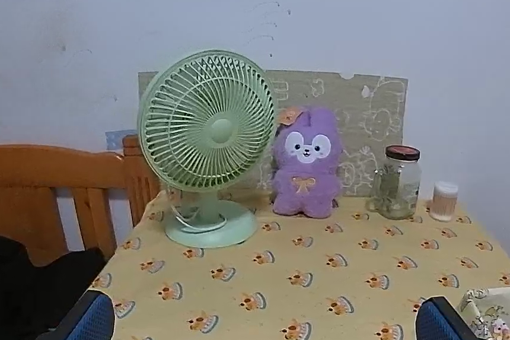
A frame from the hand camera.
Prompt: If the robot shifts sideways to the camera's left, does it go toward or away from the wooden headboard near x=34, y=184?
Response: toward

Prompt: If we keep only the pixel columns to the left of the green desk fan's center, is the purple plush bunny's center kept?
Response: no

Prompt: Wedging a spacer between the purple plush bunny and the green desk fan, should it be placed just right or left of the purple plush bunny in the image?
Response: left

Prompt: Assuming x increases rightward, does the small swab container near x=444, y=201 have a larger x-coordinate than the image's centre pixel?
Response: yes

